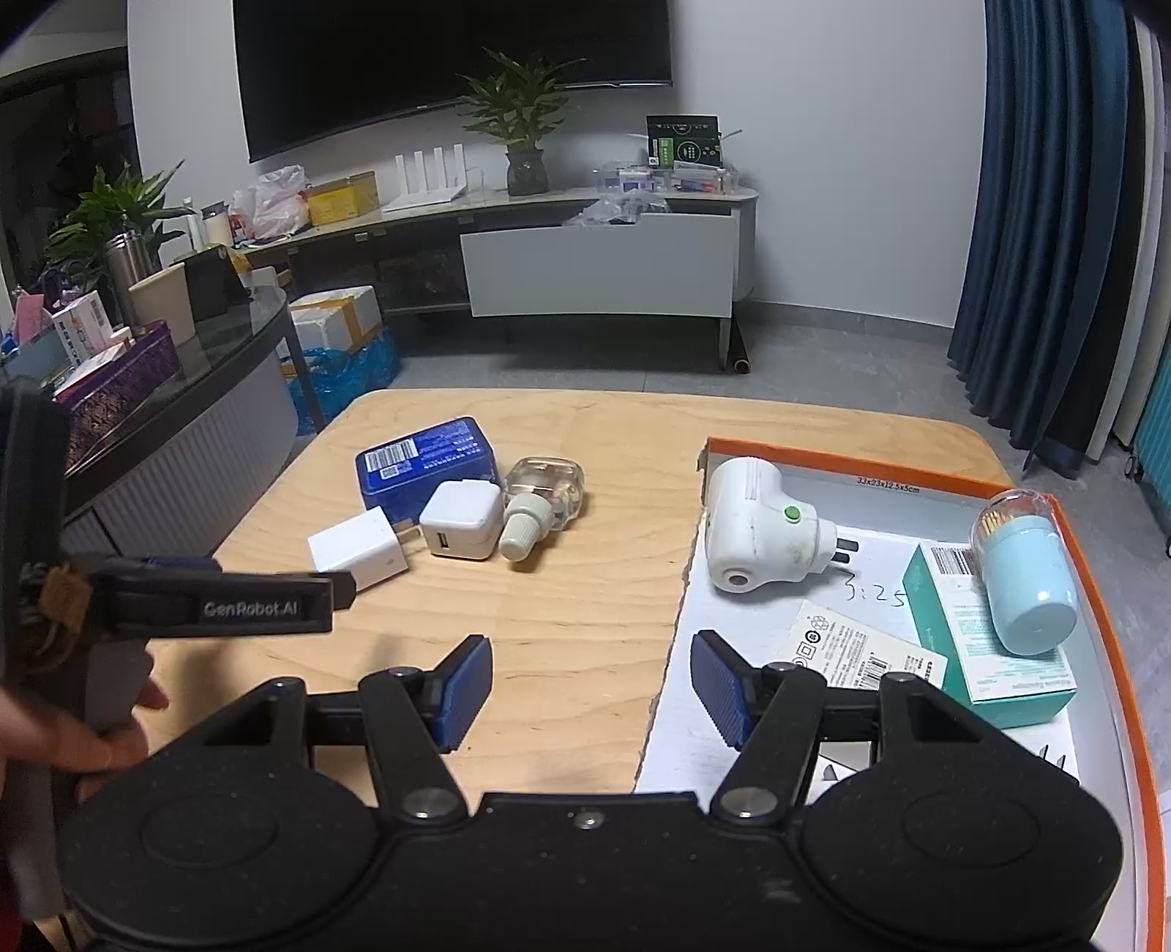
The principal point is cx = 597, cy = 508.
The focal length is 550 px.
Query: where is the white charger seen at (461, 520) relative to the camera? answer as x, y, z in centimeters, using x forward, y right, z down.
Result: [29.5, -7.1, 0.3]
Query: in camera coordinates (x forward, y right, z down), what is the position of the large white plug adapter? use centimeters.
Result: [24.8, 8.1, 1.0]
